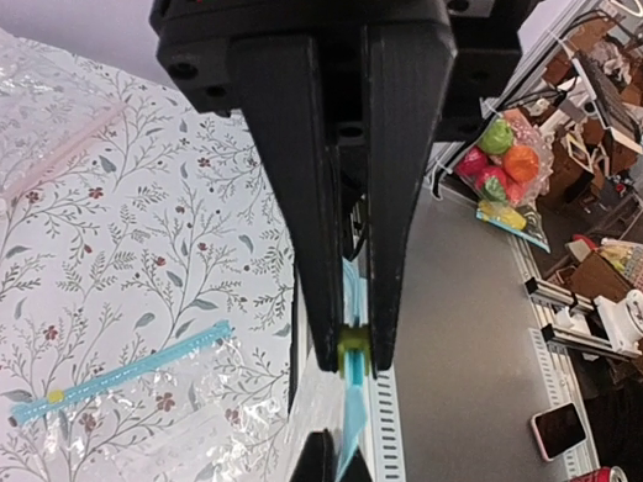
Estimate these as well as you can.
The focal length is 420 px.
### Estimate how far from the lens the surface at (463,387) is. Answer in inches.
around 20.7 in

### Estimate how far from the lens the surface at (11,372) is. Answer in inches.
around 11.1 in

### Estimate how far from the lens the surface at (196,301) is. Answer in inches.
around 16.7 in

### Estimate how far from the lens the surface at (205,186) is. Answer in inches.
around 20.8 in

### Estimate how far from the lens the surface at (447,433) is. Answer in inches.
around 18.3 in

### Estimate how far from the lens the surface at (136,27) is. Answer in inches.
around 23.3 in

